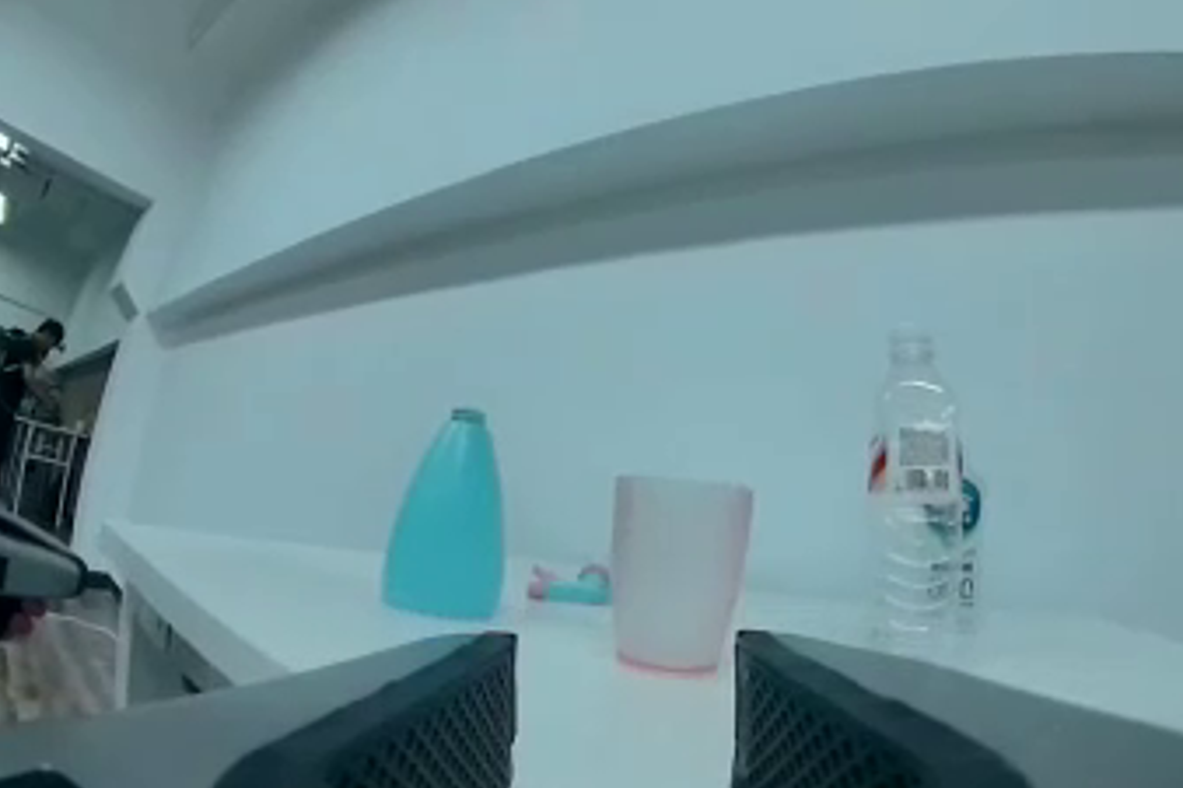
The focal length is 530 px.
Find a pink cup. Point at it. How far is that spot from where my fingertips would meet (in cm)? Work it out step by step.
Where the fingertips would meet: pixel (593, 625), depth ≈ 10.7 cm
Pink cup: pixel (677, 569), depth ≈ 25.5 cm
Ahead = object depth - fingertip depth = 25.5 - 10.7 = 14.8 cm
Right of the fingertips ≈ 3.2 cm
Down from the fingertips ≈ 4.3 cm
Straight-line distance = √(ahead² + right² + down²) = √(14.8² + 3.2² + 4.3²) = 15.7 cm
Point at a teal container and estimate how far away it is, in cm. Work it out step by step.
Location: (442, 516)
Edges: (397, 514), (502, 514)
Apparent size = 502 - 397 = 105 px
Actual size ≈ 6.9 cm
Depth = focal length · actual size / apparent size = 530 · 6.9 / 105 = 34.8 cm
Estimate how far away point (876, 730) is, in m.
0.066
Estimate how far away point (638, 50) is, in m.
0.938
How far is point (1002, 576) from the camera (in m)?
0.556
